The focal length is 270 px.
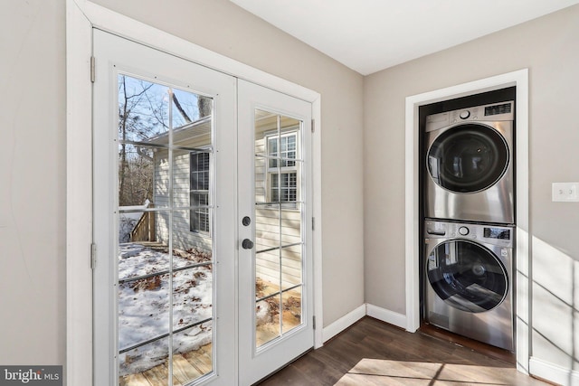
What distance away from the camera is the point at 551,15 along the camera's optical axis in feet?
6.19

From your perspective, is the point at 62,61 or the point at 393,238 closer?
the point at 62,61

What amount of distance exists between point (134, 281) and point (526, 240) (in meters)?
2.56

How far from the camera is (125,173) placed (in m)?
1.33

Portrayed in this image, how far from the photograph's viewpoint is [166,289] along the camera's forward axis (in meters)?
1.47

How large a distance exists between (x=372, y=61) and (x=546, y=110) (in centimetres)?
139

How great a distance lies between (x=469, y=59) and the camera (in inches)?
88.3

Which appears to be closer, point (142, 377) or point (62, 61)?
point (62, 61)

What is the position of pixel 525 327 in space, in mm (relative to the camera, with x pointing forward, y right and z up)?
(1993, 1719, -983)

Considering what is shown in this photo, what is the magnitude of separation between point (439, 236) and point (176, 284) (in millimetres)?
2244

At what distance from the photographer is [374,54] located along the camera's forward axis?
245cm

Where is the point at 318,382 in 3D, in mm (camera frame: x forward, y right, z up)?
(1892, 204, -1315)

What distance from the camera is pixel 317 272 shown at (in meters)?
2.33

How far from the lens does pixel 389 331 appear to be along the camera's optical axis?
2584 millimetres

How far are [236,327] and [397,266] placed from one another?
1671 millimetres

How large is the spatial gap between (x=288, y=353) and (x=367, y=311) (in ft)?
3.84

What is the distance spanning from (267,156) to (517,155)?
1849 millimetres

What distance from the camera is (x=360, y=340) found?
2436mm

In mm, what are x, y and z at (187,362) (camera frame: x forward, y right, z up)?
(1553, -578, -961)

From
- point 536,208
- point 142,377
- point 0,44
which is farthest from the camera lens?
point 536,208

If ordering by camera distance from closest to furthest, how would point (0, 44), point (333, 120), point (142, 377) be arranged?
point (0, 44) → point (142, 377) → point (333, 120)

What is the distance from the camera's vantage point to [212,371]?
1.64 meters

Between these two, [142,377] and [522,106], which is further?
[522,106]
